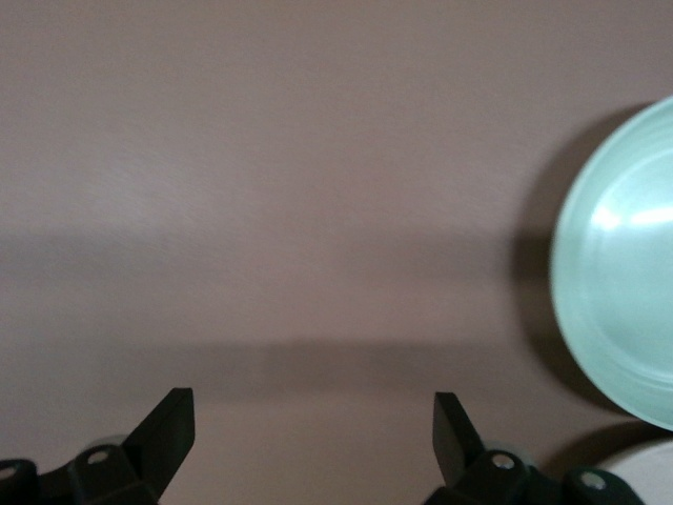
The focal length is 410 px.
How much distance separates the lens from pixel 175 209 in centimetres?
24.9

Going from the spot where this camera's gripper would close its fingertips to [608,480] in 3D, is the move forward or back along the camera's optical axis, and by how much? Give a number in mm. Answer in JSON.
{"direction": "back", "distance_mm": 71}

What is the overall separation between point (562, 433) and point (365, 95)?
0.246 meters

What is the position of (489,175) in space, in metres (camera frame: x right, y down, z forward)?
(0.091, -0.050, 0.247)

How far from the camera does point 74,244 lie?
25.1cm

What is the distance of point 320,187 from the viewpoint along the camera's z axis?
0.814ft

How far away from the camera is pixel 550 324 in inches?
10.00

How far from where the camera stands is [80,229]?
25.0 cm

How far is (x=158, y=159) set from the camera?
24.7 centimetres

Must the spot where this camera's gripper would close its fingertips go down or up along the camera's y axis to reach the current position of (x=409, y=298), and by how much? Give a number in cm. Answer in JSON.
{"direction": "up", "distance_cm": 3.7}

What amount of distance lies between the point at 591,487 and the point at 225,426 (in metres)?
0.219

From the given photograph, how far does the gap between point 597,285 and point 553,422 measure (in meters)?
0.092

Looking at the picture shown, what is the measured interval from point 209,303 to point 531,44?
25.0 centimetres

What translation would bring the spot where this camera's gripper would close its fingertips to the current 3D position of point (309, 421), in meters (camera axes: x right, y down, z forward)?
(-0.009, 0.042, 0.095)

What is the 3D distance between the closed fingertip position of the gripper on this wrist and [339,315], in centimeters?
9.4

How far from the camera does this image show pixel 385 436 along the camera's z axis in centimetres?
26.0

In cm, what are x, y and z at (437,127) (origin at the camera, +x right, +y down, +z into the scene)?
(5.9, -7.8, 24.5)

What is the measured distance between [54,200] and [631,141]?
1.124 feet

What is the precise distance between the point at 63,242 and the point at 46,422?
11.6 cm

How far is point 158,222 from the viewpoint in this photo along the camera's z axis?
0.250 m

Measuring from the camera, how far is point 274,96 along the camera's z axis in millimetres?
244

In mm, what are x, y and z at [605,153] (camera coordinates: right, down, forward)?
(147, -58, 224)
